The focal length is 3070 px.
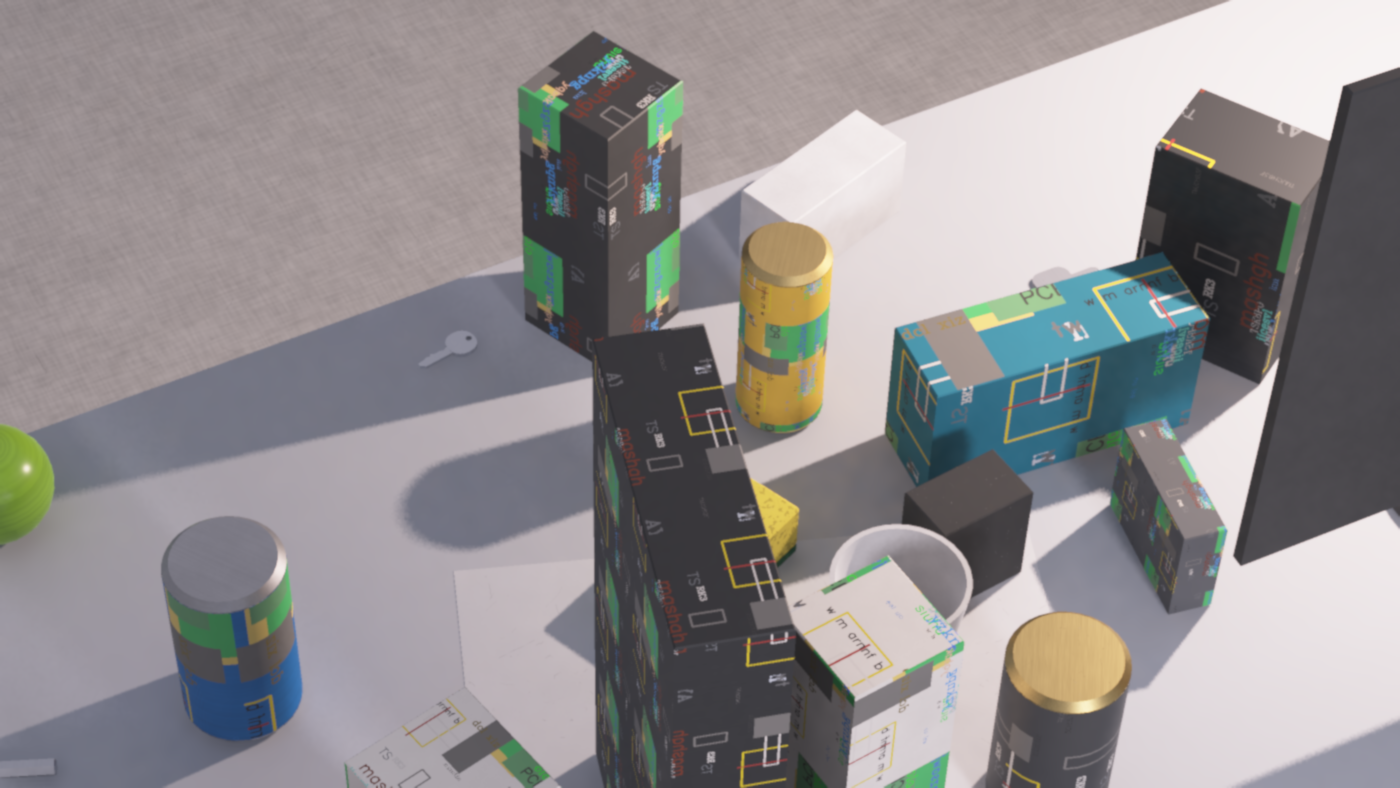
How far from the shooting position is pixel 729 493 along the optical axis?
4.537ft

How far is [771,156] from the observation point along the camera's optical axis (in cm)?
296.5

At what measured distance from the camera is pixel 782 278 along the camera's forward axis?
1756mm

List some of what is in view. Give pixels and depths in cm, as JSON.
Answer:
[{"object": "can", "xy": [233, 627], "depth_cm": 161.4}]

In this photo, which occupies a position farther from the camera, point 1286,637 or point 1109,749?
point 1286,637

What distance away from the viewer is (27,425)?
106.82 inches

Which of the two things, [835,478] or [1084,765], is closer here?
[1084,765]

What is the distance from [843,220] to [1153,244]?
200 mm

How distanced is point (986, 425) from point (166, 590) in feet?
1.59

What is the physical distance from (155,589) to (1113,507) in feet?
1.84

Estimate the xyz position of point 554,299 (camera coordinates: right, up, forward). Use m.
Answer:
(-0.089, 0.058, 1.876)

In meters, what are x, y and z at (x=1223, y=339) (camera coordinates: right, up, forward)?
(0.320, 0.033, 1.880)

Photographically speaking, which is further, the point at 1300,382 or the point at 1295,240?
the point at 1295,240

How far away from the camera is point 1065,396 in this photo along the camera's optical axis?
70.72 inches

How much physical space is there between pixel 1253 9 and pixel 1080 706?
2.381 feet

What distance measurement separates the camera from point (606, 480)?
4.822 ft

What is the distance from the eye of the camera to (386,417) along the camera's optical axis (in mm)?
1856

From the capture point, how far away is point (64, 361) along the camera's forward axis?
108.89 inches
